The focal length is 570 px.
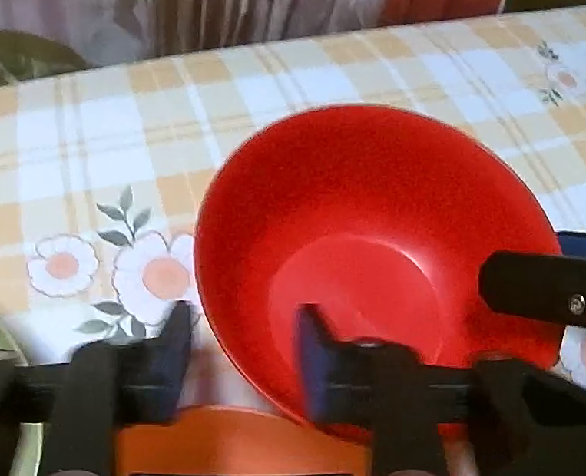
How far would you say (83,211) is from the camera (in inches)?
8.52

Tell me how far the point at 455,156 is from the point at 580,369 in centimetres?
10.6

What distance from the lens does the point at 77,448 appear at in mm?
68

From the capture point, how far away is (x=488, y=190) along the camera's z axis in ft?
0.624

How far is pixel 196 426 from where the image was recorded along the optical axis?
0.149 metres

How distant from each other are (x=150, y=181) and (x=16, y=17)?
160mm

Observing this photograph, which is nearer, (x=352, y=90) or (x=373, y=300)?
(x=373, y=300)

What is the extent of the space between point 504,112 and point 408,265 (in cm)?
12.9

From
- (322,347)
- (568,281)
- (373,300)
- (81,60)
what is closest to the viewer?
(322,347)

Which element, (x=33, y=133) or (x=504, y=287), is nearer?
(x=504, y=287)

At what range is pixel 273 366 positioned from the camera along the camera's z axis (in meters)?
0.178

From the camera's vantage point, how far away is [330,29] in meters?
0.356

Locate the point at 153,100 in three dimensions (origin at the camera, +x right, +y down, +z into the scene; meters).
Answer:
(-0.065, -0.064, 0.257)

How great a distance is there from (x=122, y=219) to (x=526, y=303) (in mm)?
150

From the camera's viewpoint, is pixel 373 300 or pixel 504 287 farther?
pixel 373 300

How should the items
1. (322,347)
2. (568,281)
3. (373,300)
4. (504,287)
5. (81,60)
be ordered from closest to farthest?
(322,347), (568,281), (504,287), (373,300), (81,60)

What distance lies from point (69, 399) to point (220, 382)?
0.108m

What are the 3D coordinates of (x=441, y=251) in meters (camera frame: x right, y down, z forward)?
(0.055, 0.006, 0.206)

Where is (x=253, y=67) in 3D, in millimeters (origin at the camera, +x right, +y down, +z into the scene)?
(-19, -86, 281)

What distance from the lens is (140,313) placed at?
19.8 centimetres

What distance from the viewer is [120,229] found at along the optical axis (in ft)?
0.706

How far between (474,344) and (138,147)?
15.7 cm

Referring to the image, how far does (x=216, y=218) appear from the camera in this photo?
0.171 meters
